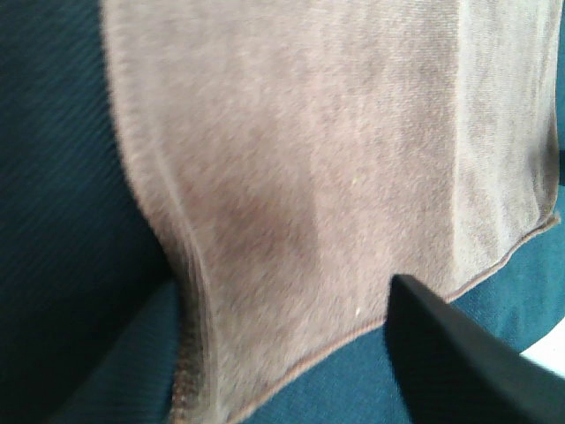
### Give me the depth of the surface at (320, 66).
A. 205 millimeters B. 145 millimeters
B. 145 millimeters

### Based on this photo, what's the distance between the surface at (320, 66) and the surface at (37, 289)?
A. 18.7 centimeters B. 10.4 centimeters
B. 10.4 centimeters

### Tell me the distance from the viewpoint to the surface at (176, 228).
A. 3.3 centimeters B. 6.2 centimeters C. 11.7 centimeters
C. 11.7 centimeters

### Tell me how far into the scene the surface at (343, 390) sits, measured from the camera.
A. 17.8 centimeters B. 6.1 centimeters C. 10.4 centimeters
A. 17.8 centimeters

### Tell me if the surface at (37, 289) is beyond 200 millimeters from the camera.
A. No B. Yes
A. No

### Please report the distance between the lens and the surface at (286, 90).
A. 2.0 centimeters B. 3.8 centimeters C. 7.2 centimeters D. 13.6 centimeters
D. 13.6 centimeters

